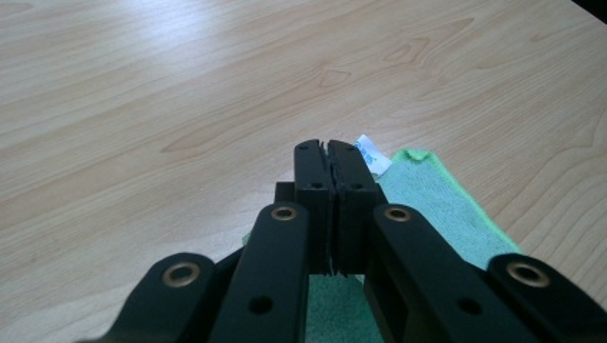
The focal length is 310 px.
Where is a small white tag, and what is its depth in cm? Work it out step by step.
Position in the image: (378, 162)
Edge pixels: (356, 140), (385, 171)
Size in pixels = √((385 - 356)² + (171 - 140)²) = 42 px
Actual size ≈ 2.9 cm
Depth = focal length · actual size / size in pixels = 310 · 2.9 / 42 = 21.4 cm
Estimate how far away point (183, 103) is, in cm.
21.8
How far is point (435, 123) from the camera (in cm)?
24.4
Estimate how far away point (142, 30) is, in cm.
24.4
